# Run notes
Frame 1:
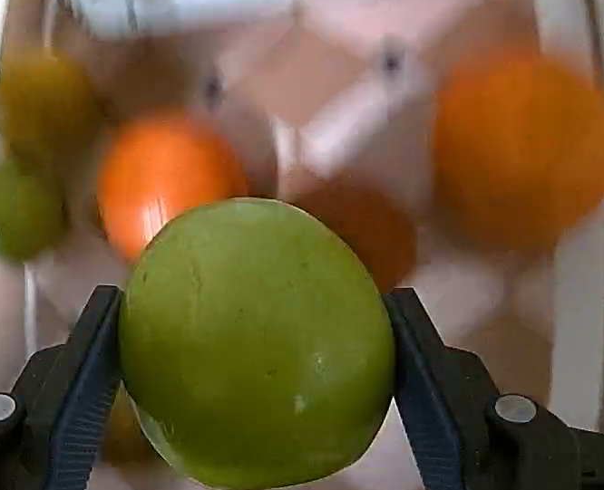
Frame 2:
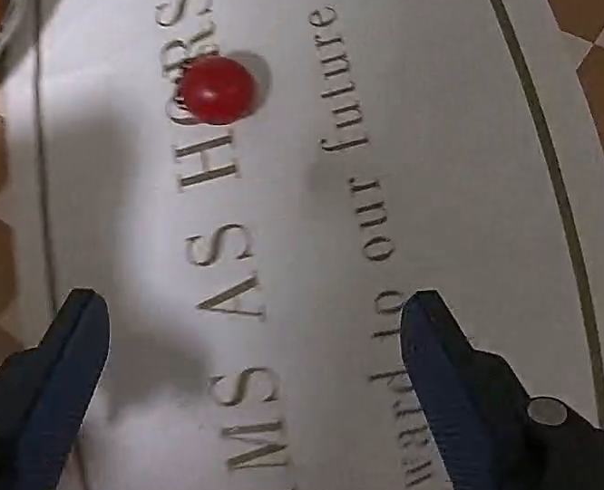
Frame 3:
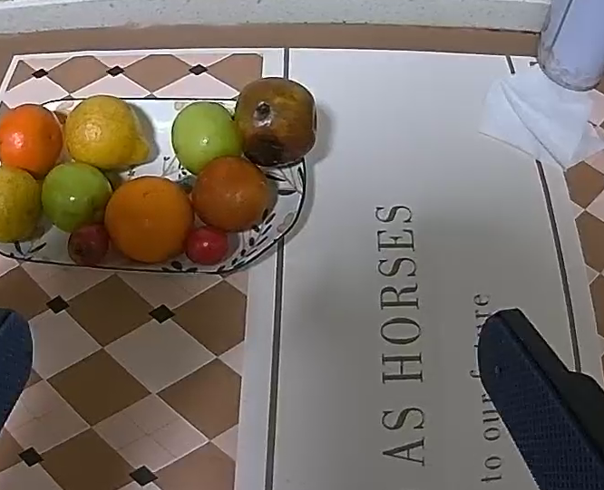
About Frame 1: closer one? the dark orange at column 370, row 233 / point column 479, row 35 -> The dark orange at column 370, row 233
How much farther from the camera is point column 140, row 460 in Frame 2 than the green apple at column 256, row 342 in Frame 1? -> 142 millimeters
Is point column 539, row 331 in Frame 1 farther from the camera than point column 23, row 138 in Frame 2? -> No
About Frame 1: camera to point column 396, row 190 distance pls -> About 212 millimeters
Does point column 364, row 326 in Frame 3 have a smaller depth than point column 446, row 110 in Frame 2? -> No
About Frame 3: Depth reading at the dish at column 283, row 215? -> About 417 millimeters
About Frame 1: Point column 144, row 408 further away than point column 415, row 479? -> No
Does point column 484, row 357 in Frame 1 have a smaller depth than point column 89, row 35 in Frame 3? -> Yes
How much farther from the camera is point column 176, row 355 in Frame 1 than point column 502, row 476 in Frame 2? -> 28 millimeters
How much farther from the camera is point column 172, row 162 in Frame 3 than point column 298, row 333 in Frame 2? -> 232 millimeters
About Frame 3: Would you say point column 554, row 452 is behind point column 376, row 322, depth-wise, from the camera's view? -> No
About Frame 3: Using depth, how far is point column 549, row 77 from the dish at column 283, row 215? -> About 315 millimeters
